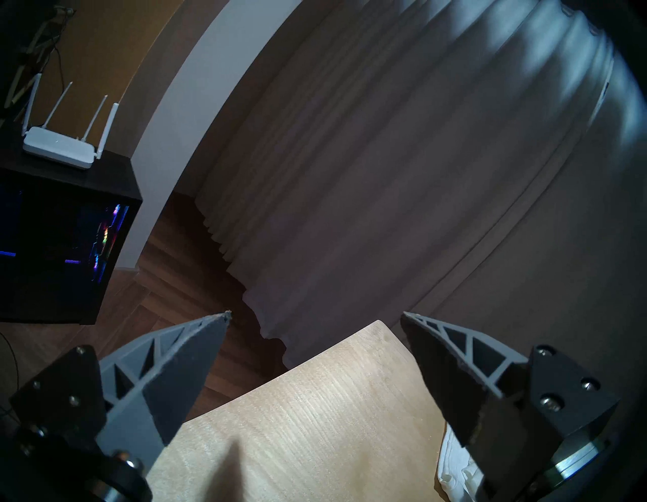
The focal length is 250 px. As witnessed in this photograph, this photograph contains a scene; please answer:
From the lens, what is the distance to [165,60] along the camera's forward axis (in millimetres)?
760

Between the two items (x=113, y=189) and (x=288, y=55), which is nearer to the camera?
(x=113, y=189)

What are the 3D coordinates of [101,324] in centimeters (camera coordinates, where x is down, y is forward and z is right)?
(28.1, 78.8, -81.5)

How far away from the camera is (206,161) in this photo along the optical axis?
1.837 metres

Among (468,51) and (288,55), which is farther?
(288,55)

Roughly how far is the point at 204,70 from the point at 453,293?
124.8 centimetres

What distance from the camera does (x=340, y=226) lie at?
1.258 m

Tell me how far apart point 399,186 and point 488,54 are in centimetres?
83.2

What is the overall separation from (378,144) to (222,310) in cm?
120.9

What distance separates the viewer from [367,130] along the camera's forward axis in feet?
4.096

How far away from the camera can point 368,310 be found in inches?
44.95

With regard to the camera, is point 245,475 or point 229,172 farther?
point 229,172

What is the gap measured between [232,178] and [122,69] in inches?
37.84

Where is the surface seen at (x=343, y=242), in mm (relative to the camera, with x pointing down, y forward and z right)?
(-37, 1240, 121)

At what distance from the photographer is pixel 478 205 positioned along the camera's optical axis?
3.163 ft

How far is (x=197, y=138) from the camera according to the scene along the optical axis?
2.876ft

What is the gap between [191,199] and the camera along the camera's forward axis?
198.8 cm
